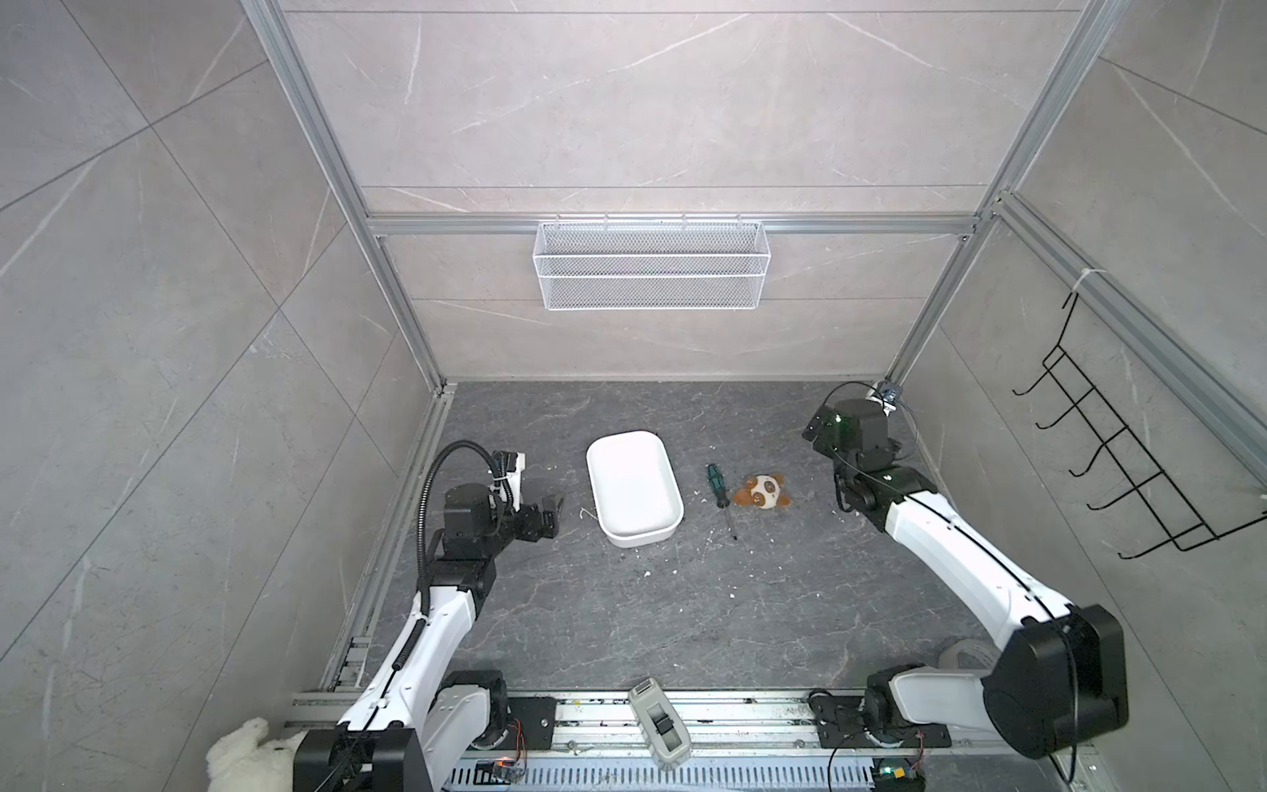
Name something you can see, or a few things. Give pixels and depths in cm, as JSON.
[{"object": "white plastic bin", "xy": [638, 497], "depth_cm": 101.3}, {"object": "black wire hook rack", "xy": [1062, 364], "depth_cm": 77.8}, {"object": "grey handheld controller", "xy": [658, 718], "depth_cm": 71.8}, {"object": "white wire mesh basket", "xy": [575, 270], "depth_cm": 90.0}]
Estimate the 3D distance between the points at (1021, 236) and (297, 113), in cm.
121.4
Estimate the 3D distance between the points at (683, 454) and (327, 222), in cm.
81.0
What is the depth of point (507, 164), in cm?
86.1
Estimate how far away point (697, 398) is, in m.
1.193
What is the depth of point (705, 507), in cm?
99.8
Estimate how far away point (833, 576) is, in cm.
90.9
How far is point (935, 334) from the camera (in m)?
1.124
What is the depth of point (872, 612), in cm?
86.5
